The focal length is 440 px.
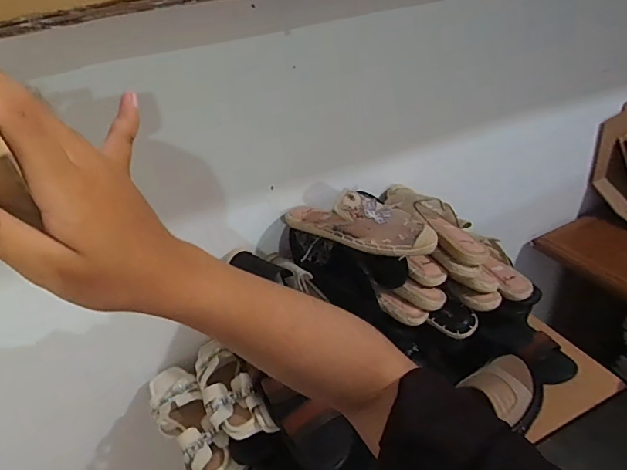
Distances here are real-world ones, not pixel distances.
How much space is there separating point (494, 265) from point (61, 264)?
0.82 meters

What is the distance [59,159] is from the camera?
0.635 feet

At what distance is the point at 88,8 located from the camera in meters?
0.30

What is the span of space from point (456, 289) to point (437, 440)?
1.668ft

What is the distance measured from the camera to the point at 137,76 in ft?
2.08

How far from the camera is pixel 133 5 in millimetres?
314

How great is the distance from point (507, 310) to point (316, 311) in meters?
0.62

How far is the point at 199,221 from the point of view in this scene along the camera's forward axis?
0.78m

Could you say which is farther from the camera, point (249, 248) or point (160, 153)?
point (249, 248)

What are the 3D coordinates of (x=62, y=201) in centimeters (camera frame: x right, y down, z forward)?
(-11.2, -1.5, 19.6)

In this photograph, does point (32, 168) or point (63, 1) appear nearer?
point (32, 168)

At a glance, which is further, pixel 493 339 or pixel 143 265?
pixel 493 339

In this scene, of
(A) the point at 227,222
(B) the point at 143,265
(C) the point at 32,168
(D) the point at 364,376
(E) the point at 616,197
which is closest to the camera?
(C) the point at 32,168

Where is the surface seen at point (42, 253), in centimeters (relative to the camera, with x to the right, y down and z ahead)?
(-12.1, 0.8, 19.7)

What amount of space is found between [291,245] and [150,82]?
36.4cm

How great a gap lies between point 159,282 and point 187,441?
2.076 ft

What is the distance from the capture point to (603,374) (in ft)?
2.68

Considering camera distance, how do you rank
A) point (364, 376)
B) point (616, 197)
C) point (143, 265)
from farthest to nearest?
1. point (616, 197)
2. point (364, 376)
3. point (143, 265)

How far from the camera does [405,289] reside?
2.465ft

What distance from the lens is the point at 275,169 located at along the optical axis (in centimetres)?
81.2

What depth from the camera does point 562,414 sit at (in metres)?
0.80

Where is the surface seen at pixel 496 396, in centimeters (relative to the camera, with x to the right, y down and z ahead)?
(29.7, 26.1, 72.8)

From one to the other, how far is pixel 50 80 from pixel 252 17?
297 mm
